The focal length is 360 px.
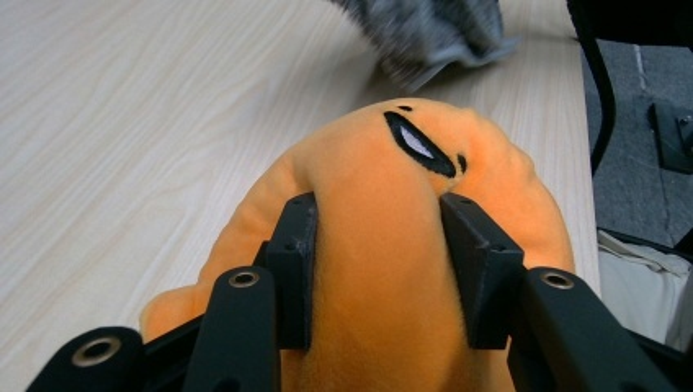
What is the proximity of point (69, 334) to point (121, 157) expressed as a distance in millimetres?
113

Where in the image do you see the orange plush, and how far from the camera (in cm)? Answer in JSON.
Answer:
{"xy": [384, 343], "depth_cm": 7.7}

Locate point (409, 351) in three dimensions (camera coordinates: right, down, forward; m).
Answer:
(0.014, 0.034, 0.077)

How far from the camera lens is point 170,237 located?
0.20 m

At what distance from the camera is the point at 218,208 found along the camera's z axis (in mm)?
210

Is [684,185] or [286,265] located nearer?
[286,265]

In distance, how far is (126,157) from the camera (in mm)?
234

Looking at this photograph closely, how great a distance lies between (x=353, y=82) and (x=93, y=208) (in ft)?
0.64

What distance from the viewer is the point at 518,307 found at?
0.239 feet

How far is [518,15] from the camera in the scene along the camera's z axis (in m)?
0.33

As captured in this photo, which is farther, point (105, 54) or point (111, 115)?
point (105, 54)

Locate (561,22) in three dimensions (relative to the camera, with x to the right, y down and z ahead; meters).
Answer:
(0.194, -0.158, 0.318)

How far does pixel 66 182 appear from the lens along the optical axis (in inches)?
8.77

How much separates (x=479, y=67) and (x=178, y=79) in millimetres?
239

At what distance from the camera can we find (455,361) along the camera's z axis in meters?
0.08

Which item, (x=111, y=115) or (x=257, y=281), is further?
(x=111, y=115)

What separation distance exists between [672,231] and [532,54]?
1.00 metres

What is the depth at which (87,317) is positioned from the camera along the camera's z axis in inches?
6.87
